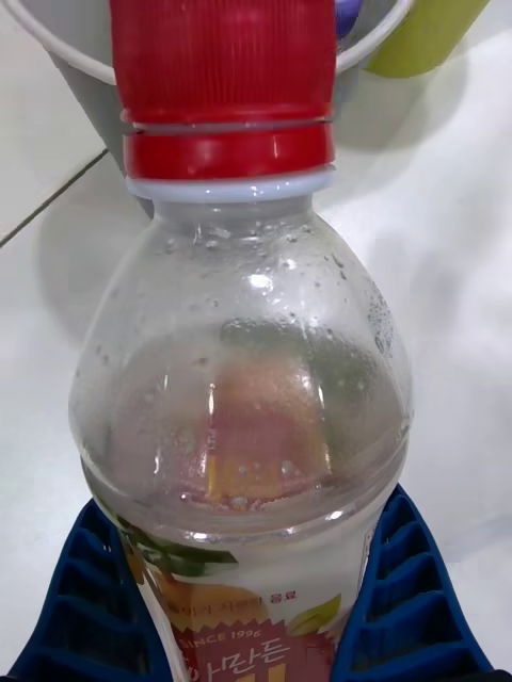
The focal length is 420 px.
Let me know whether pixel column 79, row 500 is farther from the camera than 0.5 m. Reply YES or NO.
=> NO.
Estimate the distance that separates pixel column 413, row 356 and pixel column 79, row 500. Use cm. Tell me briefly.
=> Taking depth into account, pixel column 413, row 356 and pixel column 79, row 500 are 32.5 cm apart.
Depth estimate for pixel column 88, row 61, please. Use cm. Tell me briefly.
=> Pixel column 88, row 61 is at a depth of 17.8 cm.
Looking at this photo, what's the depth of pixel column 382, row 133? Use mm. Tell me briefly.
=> The camera sees pixel column 382, row 133 at a depth of 431 mm.
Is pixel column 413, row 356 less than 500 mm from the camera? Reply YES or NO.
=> YES.
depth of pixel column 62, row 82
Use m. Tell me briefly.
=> In camera coordinates, pixel column 62, row 82 has a depth of 0.412 m.
